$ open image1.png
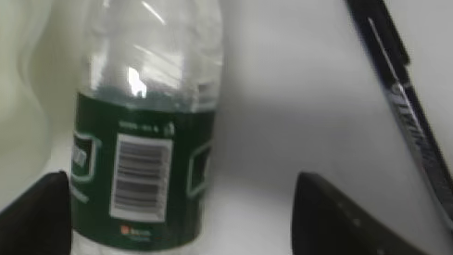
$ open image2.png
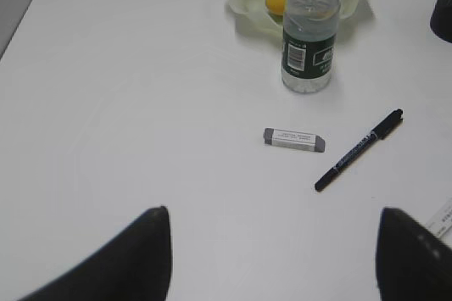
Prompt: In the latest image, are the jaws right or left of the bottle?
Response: Left.

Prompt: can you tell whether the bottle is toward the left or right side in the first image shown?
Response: Left.

